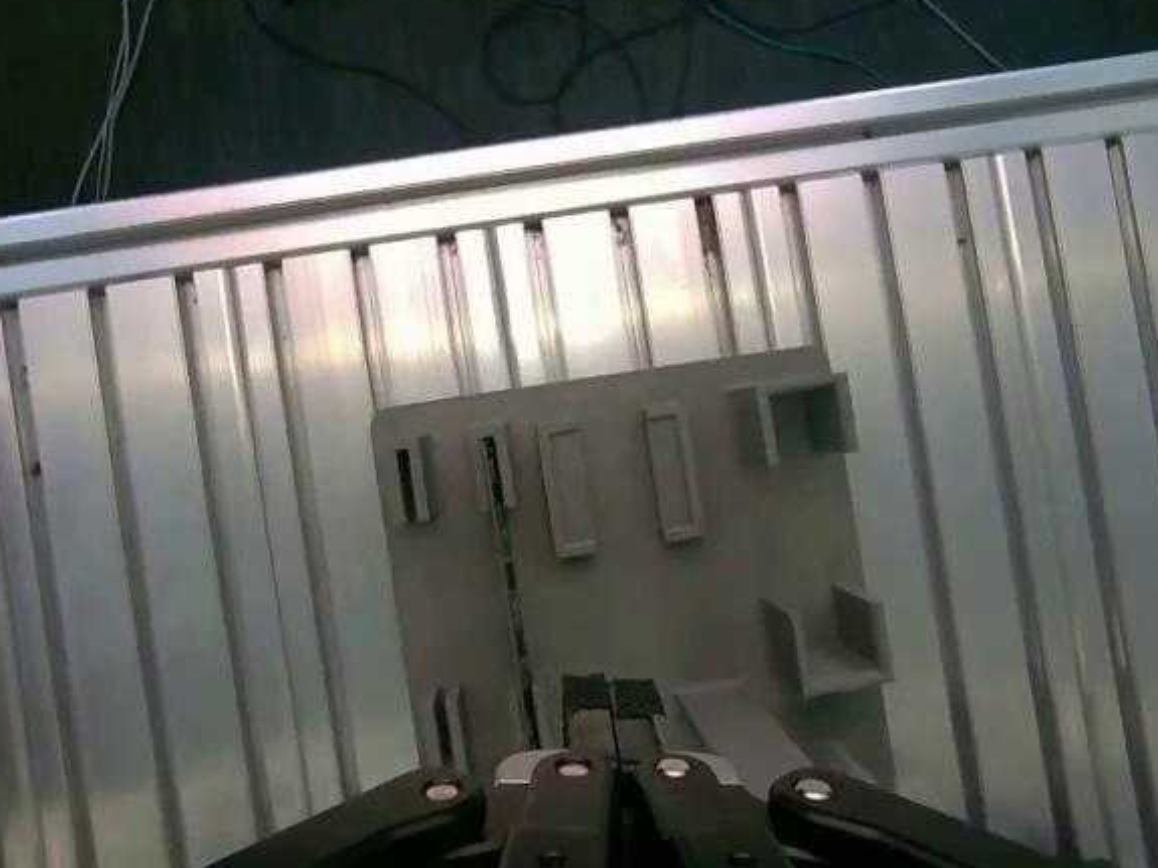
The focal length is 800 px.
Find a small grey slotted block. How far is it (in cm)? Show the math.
Position in the image: (848, 659)
Edges: (770, 652), (885, 629)
Size in pixels = sqrt((885 - 770)^2 + (652 - 629)^2) = 117 px
True size: about 4.8 cm
Distance = focal length * true size / size in pixels = 800 * 4.8 / 117 = 32.8 cm
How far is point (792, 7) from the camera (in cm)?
121.6
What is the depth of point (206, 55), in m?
1.187
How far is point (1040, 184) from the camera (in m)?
0.376
